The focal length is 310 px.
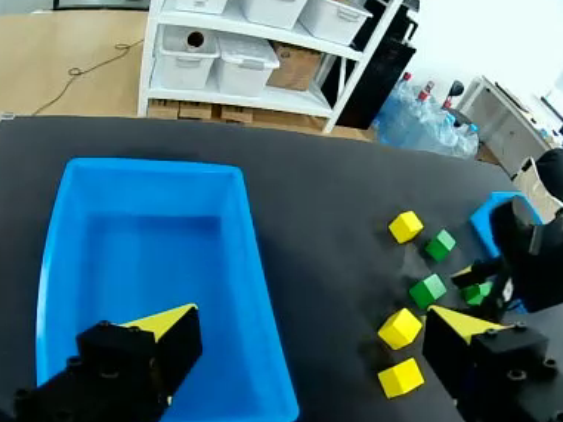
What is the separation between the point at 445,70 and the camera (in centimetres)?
213.6

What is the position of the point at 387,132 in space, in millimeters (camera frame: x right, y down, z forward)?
(706, -528, 1946)

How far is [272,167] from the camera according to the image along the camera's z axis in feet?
1.381

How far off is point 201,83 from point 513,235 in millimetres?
1507

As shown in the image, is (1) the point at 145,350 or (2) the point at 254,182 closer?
(1) the point at 145,350

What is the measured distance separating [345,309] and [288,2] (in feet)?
4.486

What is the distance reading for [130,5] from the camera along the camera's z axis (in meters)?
2.104

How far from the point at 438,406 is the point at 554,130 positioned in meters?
2.823

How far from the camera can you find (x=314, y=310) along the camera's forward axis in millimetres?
306

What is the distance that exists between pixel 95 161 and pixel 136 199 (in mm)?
59

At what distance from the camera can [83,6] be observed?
6.405 ft

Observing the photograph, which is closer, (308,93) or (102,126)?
(102,126)

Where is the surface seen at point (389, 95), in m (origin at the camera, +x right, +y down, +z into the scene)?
(0.702, -0.766, 1.864)

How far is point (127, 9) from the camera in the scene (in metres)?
2.138

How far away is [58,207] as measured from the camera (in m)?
0.204

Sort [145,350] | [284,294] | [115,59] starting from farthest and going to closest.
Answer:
1. [115,59]
2. [284,294]
3. [145,350]

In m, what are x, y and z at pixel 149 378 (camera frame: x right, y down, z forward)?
(-0.035, 0.043, 0.067)

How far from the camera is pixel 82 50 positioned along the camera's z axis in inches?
62.57

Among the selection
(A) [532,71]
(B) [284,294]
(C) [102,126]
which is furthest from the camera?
(A) [532,71]

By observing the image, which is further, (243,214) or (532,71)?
(532,71)

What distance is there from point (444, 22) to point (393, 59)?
0.746 m

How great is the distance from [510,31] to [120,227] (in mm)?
3114

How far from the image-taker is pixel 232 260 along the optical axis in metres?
0.281
